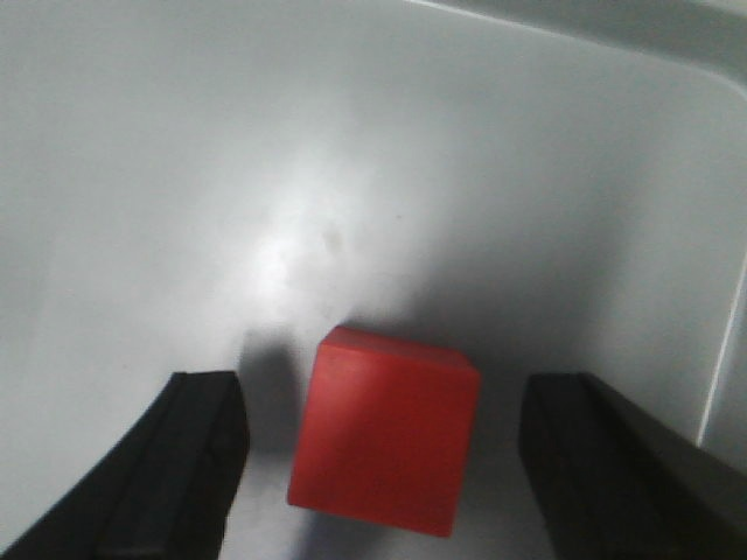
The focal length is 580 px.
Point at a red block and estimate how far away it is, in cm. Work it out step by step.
Location: (390, 403)
Edges: (305, 413), (467, 447)
Apparent size = √((467 - 305)² + (447 - 413)²) = 166 px
Actual size ≈ 3.4 cm
Depth = focal length · actual size / apparent size = 580 · 3.4 / 166 = 11.9 cm
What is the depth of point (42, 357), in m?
0.163
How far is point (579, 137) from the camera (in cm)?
16.0
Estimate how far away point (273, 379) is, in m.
0.158
